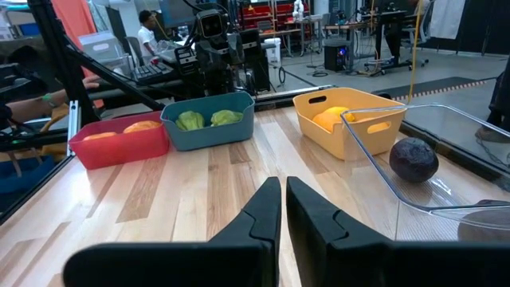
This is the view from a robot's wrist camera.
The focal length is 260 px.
* **distance from camera to the teal basket located at 211,135:** 56 centimetres
* **camera depth of the orange fruit located at 324,119:** 51 centimetres
* **est. distance the green vegetable located at 190,122 to the orange basket located at 312,103:** 28 centimetres
